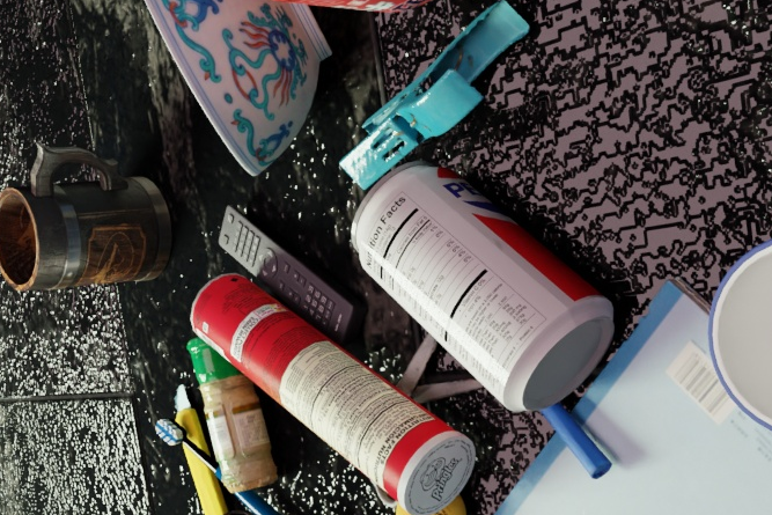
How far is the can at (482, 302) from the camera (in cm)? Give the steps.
Edge pixels: (375, 183), (583, 381)
Actual size across the view ~ 14.5 cm
Size in pixels = sqrt((583 - 375)**2 + (381 - 183)**2) = 287 px
Focal length ~ 1060 px
Depth = focal length * actual size / size in pixels = 1060 * 14.5 / 287 = 53.6 cm
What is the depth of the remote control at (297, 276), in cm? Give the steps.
Edge pixels: (221, 225), (357, 334)
Actual size across the view ~ 11.3 cm
Size in pixels = sqrt((357 - 221)**2 + (334 - 225)**2) = 174 px
Depth = focal length * actual size / size in pixels = 1060 * 11.3 / 174 = 68.8 cm
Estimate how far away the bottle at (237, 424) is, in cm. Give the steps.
Edge pixels: (197, 337), (236, 492)
Actual size across the view ~ 11.2 cm
Size in pixels = sqrt((236 - 197)**2 + (492 - 337)**2) = 160 px
Depth = focal length * actual size / size in pixels = 1060 * 11.2 / 160 = 74.2 cm
